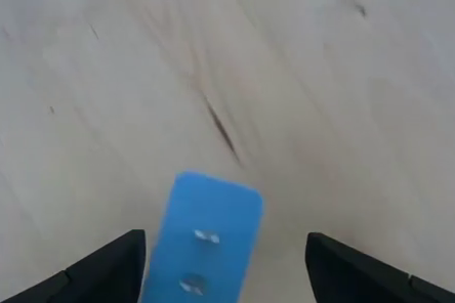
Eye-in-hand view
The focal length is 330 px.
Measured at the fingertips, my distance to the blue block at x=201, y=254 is 12 millimetres.
